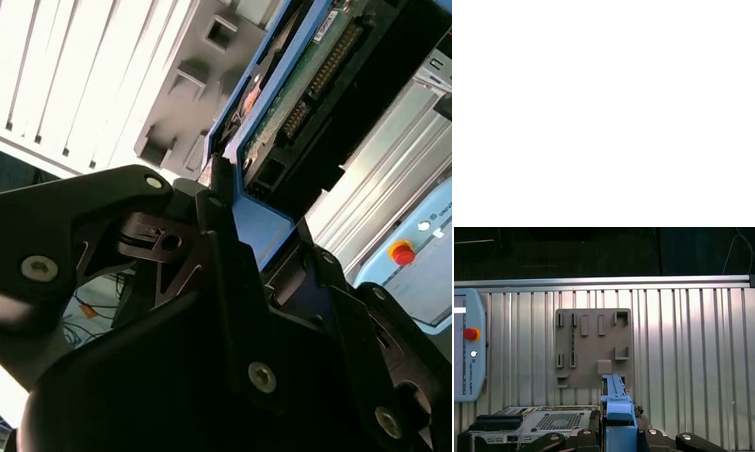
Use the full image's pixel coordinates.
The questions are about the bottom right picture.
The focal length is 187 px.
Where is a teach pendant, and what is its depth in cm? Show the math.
Location: (468, 349)
Edges: (470, 289), (470, 401)
Apparent size = 401 - 289 = 112 px
Physical size ≈ 28.9 cm
Depth = focal length * physical size / apparent size = 187 * 28.9 / 112 = 48.3 cm
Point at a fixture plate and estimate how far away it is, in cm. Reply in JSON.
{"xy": [595, 344], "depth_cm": 50.4}
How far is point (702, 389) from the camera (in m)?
0.51
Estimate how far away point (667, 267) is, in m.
1.34
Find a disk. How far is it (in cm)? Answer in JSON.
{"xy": [616, 401], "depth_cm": 15.0}
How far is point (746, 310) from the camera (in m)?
0.52
